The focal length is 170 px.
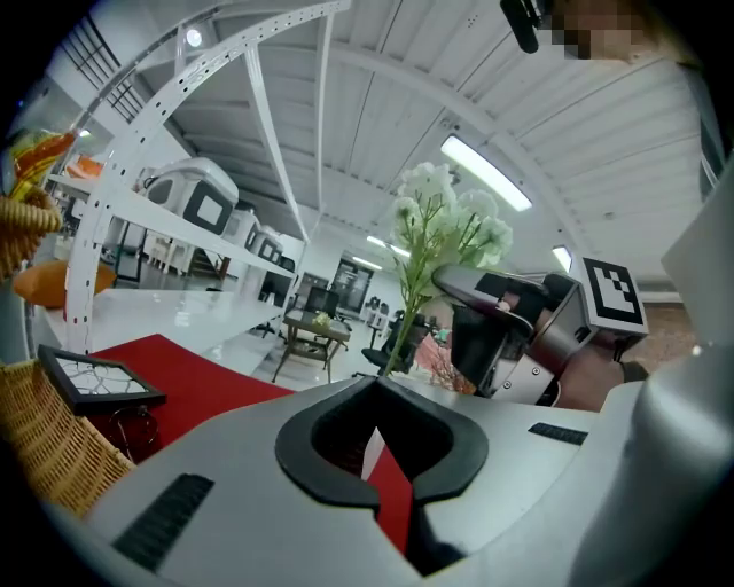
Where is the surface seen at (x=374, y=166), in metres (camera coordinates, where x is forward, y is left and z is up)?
(2.186, -0.045, 1.819)

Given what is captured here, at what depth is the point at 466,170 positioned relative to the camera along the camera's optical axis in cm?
168.3

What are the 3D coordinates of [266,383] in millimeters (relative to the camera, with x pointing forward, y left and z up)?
(305, 218, -191)

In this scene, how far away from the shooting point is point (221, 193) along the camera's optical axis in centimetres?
46.9

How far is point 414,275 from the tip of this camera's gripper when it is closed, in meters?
0.108

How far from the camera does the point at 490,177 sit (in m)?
1.288

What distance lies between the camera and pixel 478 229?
167 millimetres

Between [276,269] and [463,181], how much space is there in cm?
240.2

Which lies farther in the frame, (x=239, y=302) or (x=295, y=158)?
(x=239, y=302)

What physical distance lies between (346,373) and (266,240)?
1807 millimetres

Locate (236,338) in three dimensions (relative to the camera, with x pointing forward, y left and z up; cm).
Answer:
(151.2, 140.1, -48.5)

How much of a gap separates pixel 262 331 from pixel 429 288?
2509 millimetres

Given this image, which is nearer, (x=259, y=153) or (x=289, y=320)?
(x=259, y=153)

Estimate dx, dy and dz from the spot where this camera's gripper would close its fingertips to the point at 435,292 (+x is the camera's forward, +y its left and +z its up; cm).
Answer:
(6.8, -6.0, 5.3)

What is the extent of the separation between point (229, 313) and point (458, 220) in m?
1.323

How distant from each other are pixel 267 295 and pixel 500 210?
3455 millimetres

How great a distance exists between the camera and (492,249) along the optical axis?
0.172 meters

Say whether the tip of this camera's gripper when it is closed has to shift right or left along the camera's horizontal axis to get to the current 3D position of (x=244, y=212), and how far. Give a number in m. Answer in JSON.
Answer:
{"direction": "left", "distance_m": 0.614}

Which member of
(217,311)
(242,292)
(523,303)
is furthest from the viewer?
(242,292)

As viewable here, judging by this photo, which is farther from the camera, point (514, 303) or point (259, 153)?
point (259, 153)

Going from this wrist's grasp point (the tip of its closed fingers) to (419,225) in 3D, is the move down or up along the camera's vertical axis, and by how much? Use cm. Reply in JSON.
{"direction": "up", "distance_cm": 12.9}

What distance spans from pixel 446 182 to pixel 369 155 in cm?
252.1

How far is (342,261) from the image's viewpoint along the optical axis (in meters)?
4.608

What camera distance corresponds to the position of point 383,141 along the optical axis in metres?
1.698

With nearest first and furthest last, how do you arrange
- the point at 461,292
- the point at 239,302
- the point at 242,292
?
the point at 461,292 → the point at 239,302 → the point at 242,292

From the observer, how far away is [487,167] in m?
1.209

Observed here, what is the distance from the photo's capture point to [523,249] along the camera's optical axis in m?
2.659
